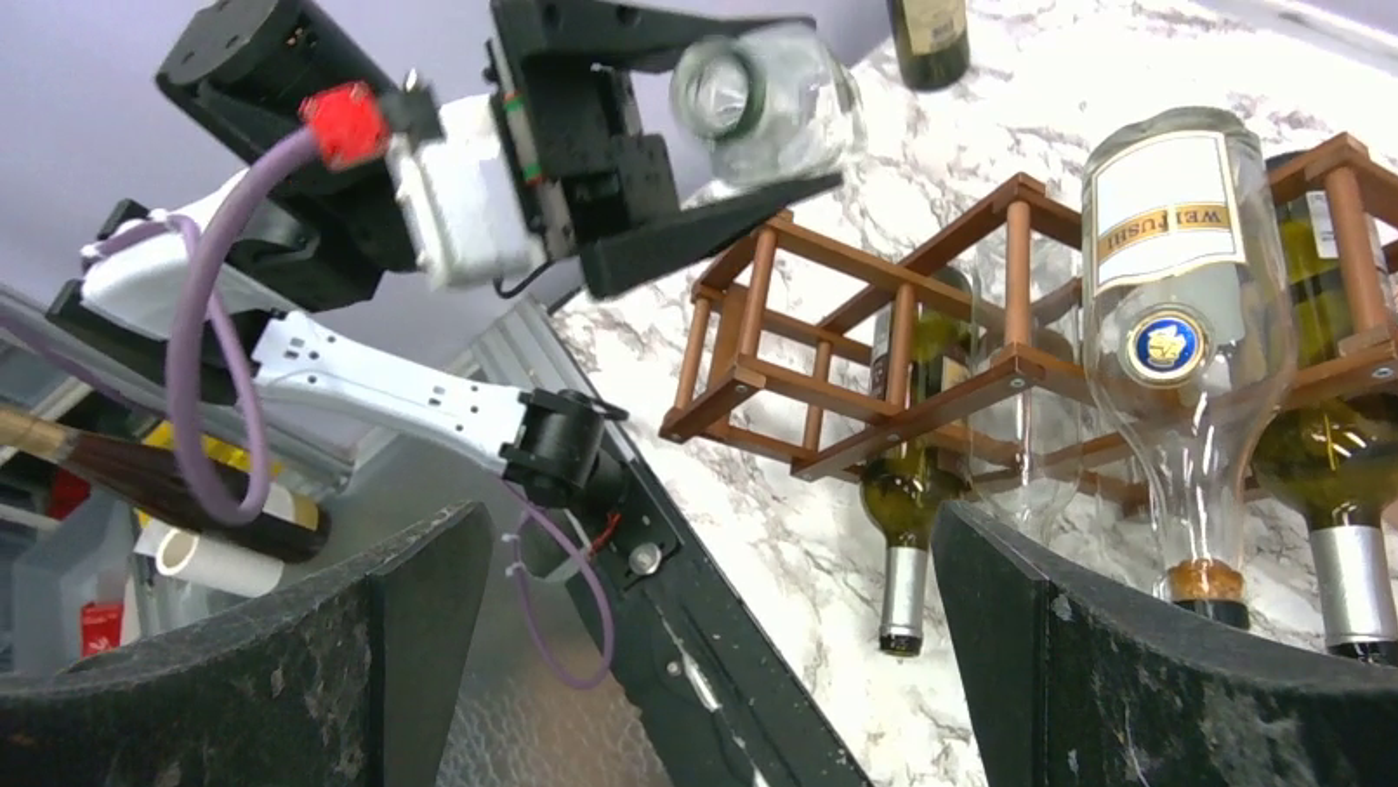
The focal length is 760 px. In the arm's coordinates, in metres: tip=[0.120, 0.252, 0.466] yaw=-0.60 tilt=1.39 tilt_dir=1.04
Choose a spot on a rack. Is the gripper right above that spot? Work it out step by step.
Rack: pixel (1388, 357)
Where the gripper would land: (956, 746)
Gap right in the image: about 0.225 m
Gap up in the image: about 0.125 m
Image right, in the arm's axes = (cos(yaw), sin(yaw)) = (cos(-0.60), sin(-0.60)) = (0.825, -0.565)
Image up, in the arm's axes = (-sin(yaw), cos(yaw)) = (0.565, 0.825)
Move = gap right * image right + gap up * image up = 0.225 * (0.825, -0.565) + 0.125 * (0.565, 0.825) = (0.256, -0.024) m
New position = tip + move = (0.120, 0.252) + (0.256, -0.024) = (0.376, 0.228) m
Distance to move = sqrt(0.256^2 + (-0.024)^2) = 0.257 m
Lined up (within 0.02 m)? 0.257 >= 0.02, so no
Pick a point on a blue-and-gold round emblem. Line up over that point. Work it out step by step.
Blue-and-gold round emblem: pixel (1167, 351)
Where the gripper would land: (956, 746)
Gap right in the image: about 0.135 m
Gap up in the image: about 0.128 m
Image right, in the arm's axes = (cos(yaw), sin(yaw)) = (cos(-0.60), sin(-0.60)) = (0.825, -0.565)
Image up, in the arm's axes = (-sin(yaw), cos(yaw)) = (0.565, 0.825)
Move = gap right * image right + gap up * image up = 0.135 * (0.825, -0.565) + 0.128 * (0.565, 0.825) = (0.184, 0.029) m
New position = tip + move = (0.120, 0.252) + (0.184, 0.029) = (0.304, 0.281) m
Distance to move = sqrt(0.184^2 + 0.029^2) = 0.186 m
Lined up before the move (within 0.02 m)? 0.186 >= 0.02, so no
